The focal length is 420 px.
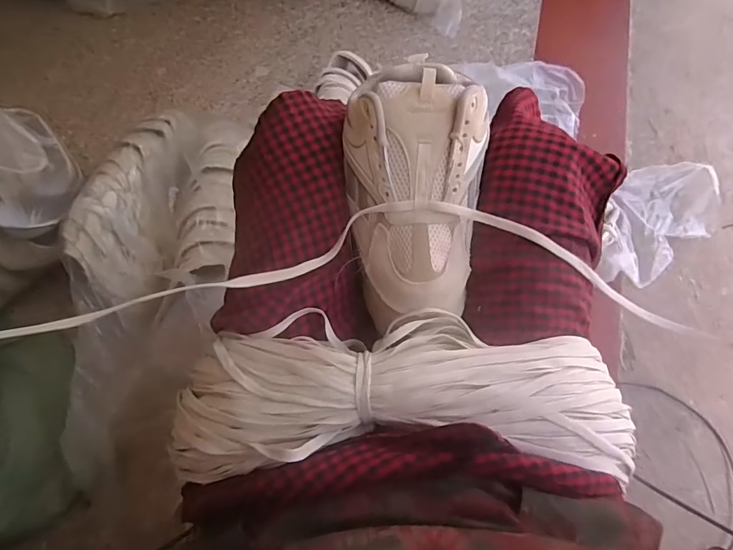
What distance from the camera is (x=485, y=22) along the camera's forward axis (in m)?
1.035

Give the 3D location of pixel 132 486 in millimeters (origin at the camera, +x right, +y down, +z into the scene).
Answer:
(-386, 349, 692)

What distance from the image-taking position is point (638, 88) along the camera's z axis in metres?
0.968

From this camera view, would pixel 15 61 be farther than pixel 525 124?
Yes

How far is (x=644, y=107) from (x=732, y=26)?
1.185 feet

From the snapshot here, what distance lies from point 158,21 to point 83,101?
0.290m

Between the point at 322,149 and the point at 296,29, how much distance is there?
847 millimetres

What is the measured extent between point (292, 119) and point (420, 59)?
0.123 meters

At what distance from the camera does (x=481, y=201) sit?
38.2 centimetres

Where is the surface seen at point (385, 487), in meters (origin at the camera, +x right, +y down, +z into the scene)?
(0.013, 0.142, 0.281)

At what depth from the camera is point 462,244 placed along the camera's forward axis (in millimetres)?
371

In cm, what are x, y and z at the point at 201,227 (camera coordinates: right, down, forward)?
(-27.0, -7.7, 68.8)

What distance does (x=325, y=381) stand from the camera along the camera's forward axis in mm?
316

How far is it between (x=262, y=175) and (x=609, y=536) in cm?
38.4

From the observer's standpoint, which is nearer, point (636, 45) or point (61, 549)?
point (61, 549)

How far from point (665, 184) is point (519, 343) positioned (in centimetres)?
75.6

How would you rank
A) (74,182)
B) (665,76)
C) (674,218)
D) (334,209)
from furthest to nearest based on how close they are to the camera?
(665,76) > (674,218) > (74,182) > (334,209)

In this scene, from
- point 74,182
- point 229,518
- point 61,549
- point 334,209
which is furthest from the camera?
point 74,182

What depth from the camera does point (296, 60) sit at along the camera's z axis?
102.0 centimetres

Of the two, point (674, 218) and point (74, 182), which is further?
point (674, 218)

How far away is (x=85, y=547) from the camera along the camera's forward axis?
659mm

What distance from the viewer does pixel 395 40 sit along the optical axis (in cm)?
102.7

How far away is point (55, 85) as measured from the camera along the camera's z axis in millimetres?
1023
